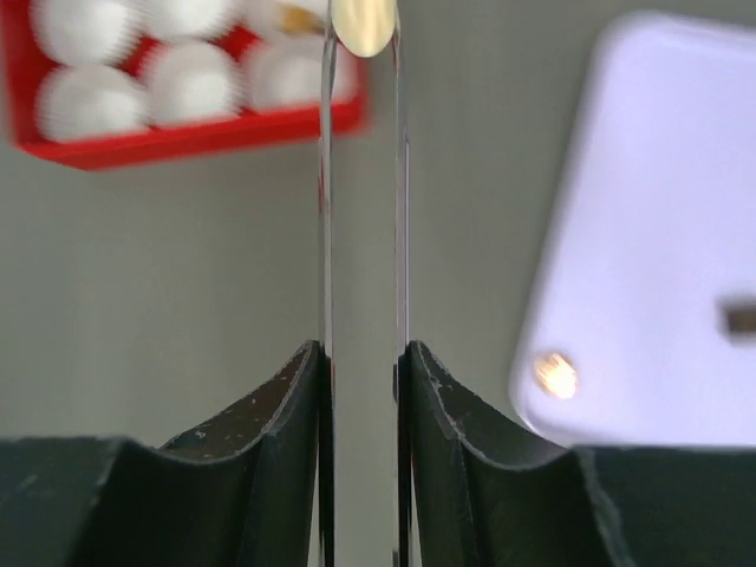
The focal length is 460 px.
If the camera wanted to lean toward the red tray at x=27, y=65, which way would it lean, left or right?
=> left
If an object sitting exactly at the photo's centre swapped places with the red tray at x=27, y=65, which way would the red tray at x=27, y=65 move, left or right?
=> right
